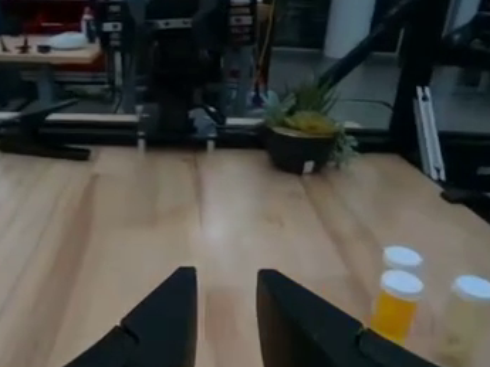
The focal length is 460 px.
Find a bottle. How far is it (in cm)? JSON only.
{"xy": [402, 285], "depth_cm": 30.6}
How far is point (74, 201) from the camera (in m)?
0.535
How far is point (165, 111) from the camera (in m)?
0.700
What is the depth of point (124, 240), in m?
0.459
